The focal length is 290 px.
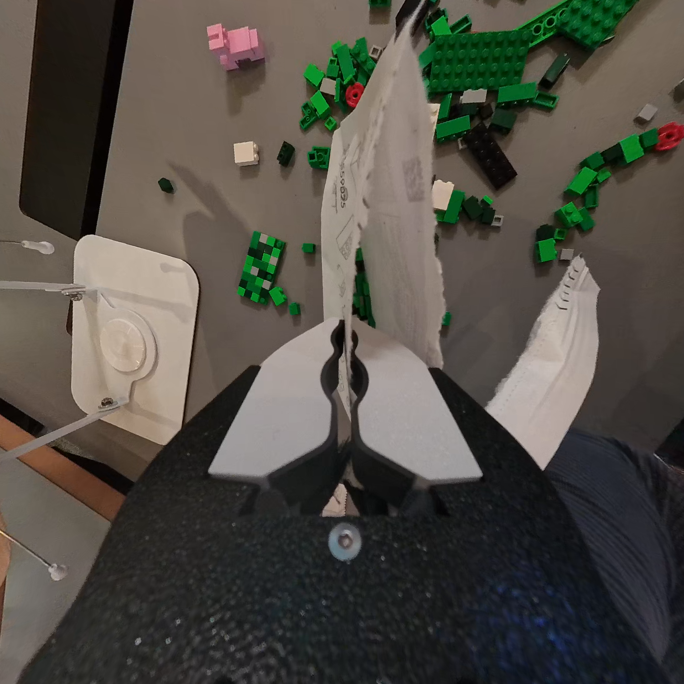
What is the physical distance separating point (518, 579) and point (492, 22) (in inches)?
12.81

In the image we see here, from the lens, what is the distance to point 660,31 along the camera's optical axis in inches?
7.42

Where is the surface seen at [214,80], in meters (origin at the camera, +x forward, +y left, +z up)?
(0.264, 0.117, 0.240)

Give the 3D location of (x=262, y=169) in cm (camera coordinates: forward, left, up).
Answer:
(26.8, 7.4, 16.2)

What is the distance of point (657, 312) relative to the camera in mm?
216

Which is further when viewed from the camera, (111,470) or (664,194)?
(111,470)

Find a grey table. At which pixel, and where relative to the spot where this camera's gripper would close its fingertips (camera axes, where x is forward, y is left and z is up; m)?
(207, 122), offset (0.128, 0.128, 0.199)

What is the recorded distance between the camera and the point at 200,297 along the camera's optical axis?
309 millimetres

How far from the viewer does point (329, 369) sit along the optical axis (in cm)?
9.8

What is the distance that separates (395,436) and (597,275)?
0.811ft

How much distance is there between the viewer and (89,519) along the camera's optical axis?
1.128 ft

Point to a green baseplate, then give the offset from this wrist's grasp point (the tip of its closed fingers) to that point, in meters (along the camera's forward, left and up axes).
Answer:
[481, 60], offset (0.064, -0.100, 0.194)

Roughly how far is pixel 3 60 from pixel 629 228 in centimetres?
62.9

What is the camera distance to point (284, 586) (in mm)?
44

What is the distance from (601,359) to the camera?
230 millimetres

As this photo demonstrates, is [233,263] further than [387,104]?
Yes

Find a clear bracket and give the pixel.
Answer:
(130, 333)

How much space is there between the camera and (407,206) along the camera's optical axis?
93 millimetres

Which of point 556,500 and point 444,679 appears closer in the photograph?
point 444,679

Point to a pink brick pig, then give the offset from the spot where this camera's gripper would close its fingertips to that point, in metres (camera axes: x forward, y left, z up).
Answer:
(236, 46), offset (0.095, 0.088, 0.237)

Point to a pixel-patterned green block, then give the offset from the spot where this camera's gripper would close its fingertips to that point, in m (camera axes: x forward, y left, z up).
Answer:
(261, 269), offset (0.136, 0.079, 0.062)

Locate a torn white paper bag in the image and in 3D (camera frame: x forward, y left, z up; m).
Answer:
(388,207), at (0.099, -0.016, 0.046)

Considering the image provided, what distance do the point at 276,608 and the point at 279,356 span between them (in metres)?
0.069
